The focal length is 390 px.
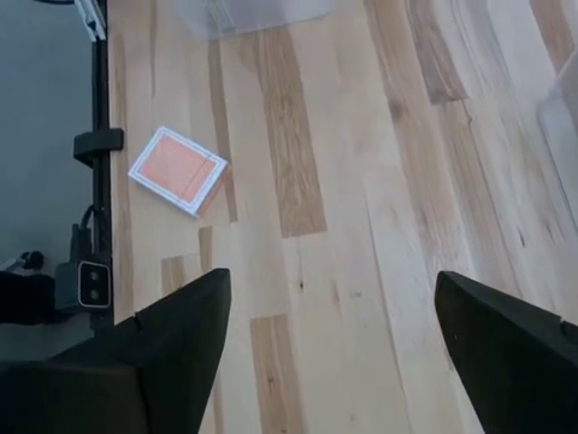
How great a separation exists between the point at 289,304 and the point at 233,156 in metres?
0.172

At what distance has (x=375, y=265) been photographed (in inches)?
15.01

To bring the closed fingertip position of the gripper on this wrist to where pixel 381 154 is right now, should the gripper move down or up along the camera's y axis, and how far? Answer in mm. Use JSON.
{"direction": "up", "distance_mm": 84}

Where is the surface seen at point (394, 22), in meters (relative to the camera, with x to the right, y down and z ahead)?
(0.122, -0.224, 0.447)

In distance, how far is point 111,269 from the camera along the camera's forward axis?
1.381 feet

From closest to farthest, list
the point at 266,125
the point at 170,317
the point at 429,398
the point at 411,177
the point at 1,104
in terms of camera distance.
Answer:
the point at 170,317 < the point at 429,398 < the point at 411,177 < the point at 266,125 < the point at 1,104

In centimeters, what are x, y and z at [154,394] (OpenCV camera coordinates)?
(-2.2, 2.9, 6.4)

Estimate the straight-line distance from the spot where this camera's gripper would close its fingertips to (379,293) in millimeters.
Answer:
281

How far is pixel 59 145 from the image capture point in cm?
152.3

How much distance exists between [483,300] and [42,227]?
1.652 meters

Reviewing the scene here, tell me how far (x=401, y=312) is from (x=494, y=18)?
34.1cm

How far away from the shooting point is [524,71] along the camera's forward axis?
0.408m

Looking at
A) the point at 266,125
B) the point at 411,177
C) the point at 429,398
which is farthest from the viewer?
the point at 266,125

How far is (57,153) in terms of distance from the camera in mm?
1515

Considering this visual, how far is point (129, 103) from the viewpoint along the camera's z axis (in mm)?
474

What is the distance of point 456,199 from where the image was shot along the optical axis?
385 mm

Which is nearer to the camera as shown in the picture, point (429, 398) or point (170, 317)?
point (170, 317)

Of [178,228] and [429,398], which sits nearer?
[429,398]

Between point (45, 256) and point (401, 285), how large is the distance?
142.8cm

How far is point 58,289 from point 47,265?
1.221m

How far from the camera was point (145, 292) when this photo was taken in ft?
1.345

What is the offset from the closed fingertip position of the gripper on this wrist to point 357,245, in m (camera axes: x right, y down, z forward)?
(0.055, 0.009, 0.280)

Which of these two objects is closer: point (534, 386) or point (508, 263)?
point (534, 386)

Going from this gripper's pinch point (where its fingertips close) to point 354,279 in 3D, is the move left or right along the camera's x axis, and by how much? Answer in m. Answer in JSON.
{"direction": "right", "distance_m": 0.051}

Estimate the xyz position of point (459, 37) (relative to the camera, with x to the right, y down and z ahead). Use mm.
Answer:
(190, -199, 430)

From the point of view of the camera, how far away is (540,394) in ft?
0.216

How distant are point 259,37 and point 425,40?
0.192 meters
